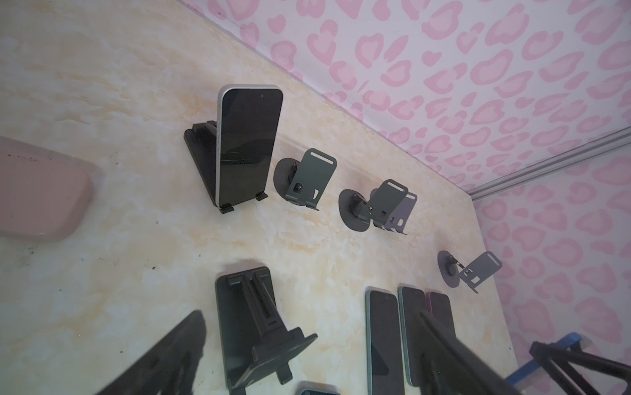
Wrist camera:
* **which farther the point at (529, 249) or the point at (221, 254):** The point at (529, 249).
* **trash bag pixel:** No trash bag in view.
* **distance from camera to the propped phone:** 24.7 cm.
